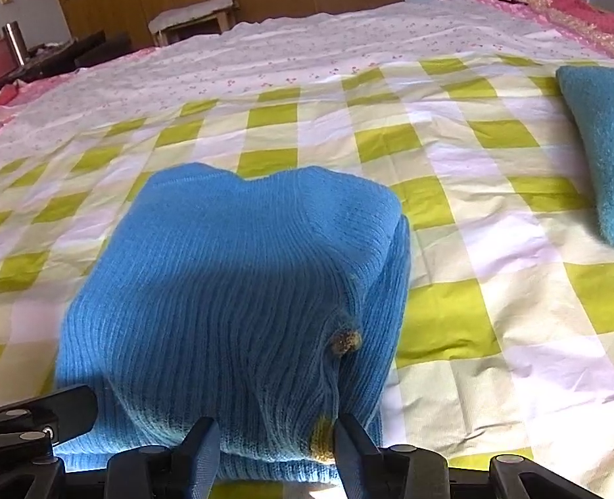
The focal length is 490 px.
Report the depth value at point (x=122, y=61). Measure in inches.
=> 49.9 inches
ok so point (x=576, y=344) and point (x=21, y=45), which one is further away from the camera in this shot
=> point (x=21, y=45)
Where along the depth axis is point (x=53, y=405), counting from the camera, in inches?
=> 5.8 inches
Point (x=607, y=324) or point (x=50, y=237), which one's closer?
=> point (x=607, y=324)
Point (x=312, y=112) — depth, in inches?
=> 20.6 inches
